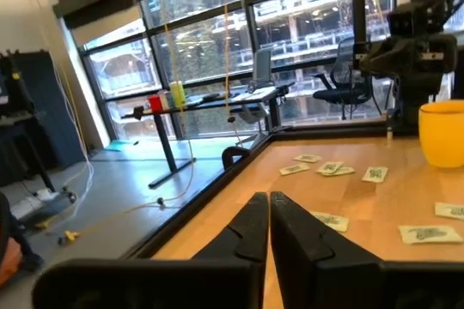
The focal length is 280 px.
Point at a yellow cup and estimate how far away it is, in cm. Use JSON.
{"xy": [450, 118], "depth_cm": 44.4}
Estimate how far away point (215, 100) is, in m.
2.348
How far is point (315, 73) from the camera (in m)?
3.092
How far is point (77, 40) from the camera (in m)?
4.191
